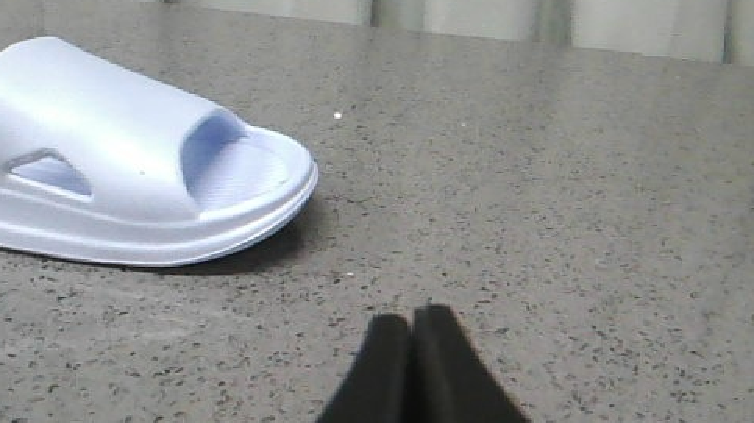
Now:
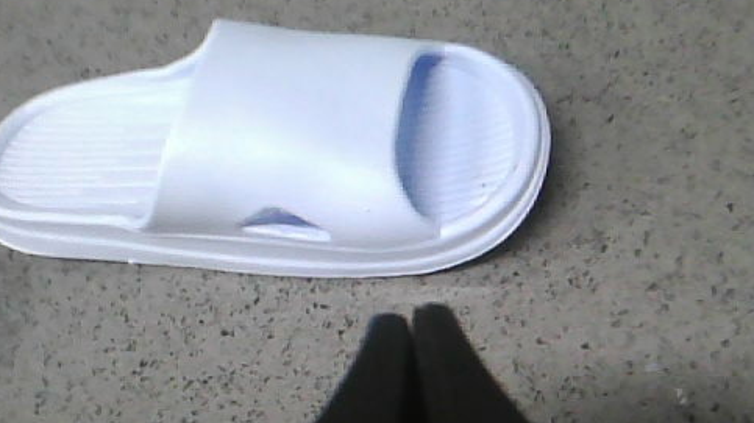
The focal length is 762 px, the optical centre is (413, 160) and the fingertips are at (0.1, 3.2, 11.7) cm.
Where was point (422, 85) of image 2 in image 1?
[217, 151]
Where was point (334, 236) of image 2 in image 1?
[98, 197]
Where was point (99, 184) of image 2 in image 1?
out of view
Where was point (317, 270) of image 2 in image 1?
[59, 245]
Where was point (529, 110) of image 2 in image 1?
[305, 160]
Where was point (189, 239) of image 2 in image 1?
out of view
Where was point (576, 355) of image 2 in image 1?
[290, 339]
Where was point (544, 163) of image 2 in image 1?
[309, 188]
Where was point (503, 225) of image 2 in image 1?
[259, 223]
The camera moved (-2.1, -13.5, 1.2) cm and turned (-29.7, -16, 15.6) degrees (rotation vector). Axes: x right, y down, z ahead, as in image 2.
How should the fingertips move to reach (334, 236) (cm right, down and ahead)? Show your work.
In image 1: (98, 197)
Lens distortion: small
With the camera's turn undone = (98, 197) rotated by (29.7, 16, -15.6) degrees = (278, -150)
Disparity in y = -150 - 236 = -386 px
Pixels from centre = -150 - 160 = -310 px
Depth = (focal length * move down - pixels from centre * move ahead) / disparity = (762 * (-13.5) - (-310) * 1.2) / (-386) = (-10287 - (-372)) / (-386) = -9915 / (-386) = 25.7 cm
Right of the camera = (x - centre x) * depth / focal length = (334 - 413) * 25.7 / 762 = -2.7 cm
Down from the camera = (y - centre y) * depth / focal length = (236 - 160) * 25.7 / 762 = 2.6 cm
Offset = (right, down, depth) - fingertips = (-2.7, 2.6, 25.7) - (0.1, 3.2, 11.7) = (-2.8, -0.6, 14.0) cm
Between the fingers? no
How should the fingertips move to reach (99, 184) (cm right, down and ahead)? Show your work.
In image 1: out of view, so can't triangulate
Depth ≈ 31.2 cm
Right of the camera = (x - centre x) * depth / focal length = (99 - 413) * 31.2 / 762 = -12.9 cm
Down from the camera = (y - centre y) * depth / focal length = (184 - 160) * 31.2 / 762 = 1.0 cm
Offset = (right, down, depth) - fingertips = (-12.9, 1.0, 31.2) - (0.1, 3.2, 11.7) = (-13.0, -2.2, 19.5) cm
Between the fingers? no
